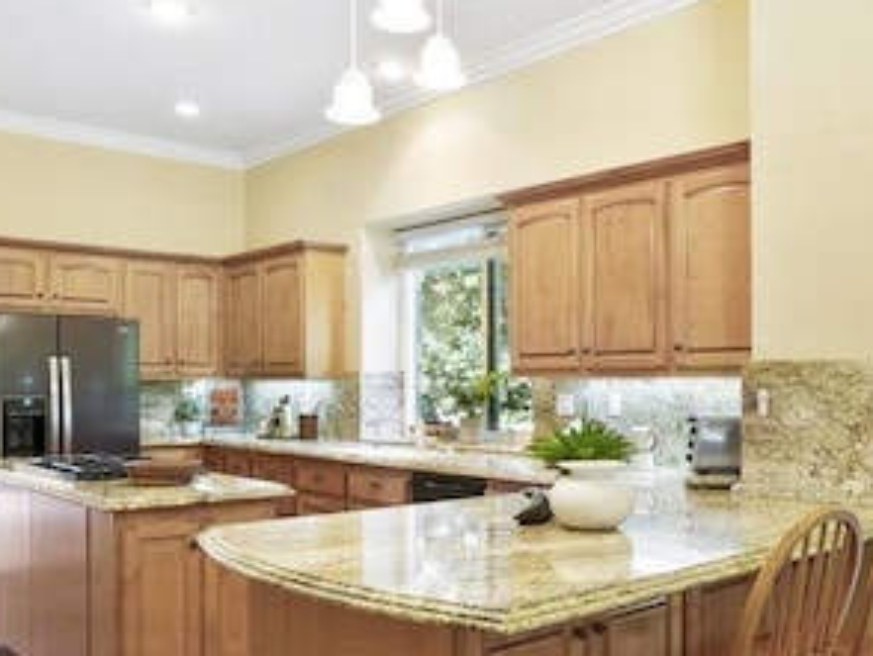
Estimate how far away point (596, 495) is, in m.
2.307
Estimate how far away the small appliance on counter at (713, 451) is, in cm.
361.1
